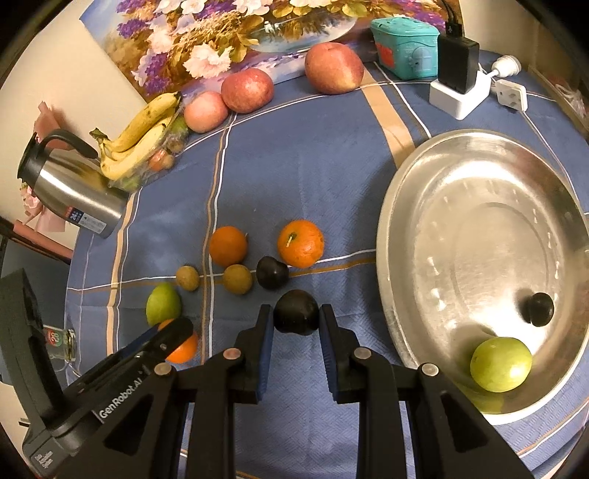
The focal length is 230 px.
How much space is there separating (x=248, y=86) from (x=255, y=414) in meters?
0.375

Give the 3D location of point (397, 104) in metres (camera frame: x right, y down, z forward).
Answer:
(0.121, -0.171, 0.198)

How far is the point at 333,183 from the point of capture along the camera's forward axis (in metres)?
0.194

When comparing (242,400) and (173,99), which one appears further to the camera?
(173,99)

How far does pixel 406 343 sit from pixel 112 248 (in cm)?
46.2

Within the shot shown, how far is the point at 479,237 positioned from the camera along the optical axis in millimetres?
136

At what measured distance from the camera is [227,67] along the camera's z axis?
26.3 cm

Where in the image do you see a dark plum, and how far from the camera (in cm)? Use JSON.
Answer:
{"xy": [296, 317], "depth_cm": 11.7}

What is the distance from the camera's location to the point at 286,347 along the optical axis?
16.6 centimetres

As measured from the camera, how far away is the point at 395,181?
0.144 meters

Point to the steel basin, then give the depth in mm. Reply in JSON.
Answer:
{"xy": [412, 192], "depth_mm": 150}

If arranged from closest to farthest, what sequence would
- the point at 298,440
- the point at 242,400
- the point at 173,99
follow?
the point at 242,400, the point at 298,440, the point at 173,99

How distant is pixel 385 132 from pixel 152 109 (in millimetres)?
331

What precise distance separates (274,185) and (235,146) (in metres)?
0.102

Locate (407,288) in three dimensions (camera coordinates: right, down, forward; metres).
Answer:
(0.078, 0.024, 0.138)

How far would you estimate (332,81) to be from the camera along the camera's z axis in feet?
0.696

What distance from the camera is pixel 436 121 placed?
177mm

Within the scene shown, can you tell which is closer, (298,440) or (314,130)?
(298,440)

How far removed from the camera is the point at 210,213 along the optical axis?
0.241m
